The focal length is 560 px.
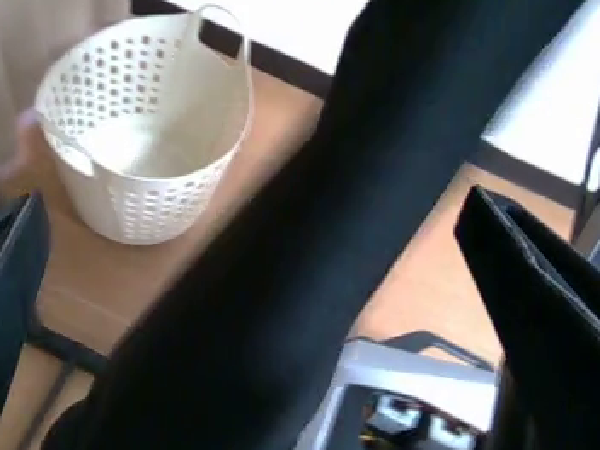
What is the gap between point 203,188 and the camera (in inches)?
41.67

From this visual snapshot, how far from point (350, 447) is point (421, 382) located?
0.545 feet

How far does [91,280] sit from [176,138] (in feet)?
1.36

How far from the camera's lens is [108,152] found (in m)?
1.28

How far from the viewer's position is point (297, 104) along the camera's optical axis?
1598 millimetres

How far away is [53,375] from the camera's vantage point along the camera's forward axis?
3.378ft

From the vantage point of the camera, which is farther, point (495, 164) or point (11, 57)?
point (495, 164)

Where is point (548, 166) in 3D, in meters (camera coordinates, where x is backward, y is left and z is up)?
(-1.601, -0.663, 0.160)

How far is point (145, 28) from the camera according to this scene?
1.13m

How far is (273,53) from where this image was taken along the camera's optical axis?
5.146ft

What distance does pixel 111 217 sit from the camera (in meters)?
1.07

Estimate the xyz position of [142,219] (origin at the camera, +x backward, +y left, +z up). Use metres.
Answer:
(-1.062, 0.312, 0.013)

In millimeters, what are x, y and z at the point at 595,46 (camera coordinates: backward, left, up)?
(-1304, -637, 389)

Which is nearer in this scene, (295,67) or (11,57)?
(11,57)

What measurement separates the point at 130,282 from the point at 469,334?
0.81m

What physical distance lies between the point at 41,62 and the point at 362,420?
3.276 ft

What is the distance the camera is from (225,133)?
1.21m

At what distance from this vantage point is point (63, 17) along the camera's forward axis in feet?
3.84

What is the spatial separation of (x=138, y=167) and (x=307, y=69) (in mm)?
571

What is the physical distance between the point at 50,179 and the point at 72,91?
0.26m
